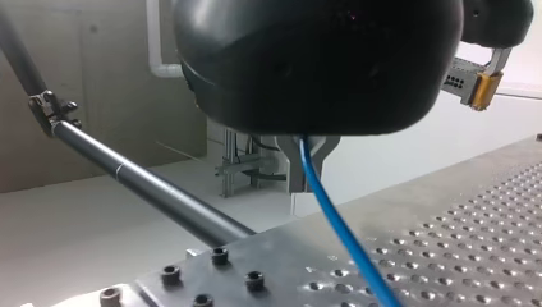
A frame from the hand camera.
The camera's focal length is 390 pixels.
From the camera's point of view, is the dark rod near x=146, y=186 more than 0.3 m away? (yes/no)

Yes.

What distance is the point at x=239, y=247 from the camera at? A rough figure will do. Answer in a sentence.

The z-distance from the camera to the point at x=239, y=247 is 0.2 m.

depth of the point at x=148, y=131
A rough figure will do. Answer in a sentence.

The estimated depth of the point at x=148, y=131 from the camera is 2.5 m.

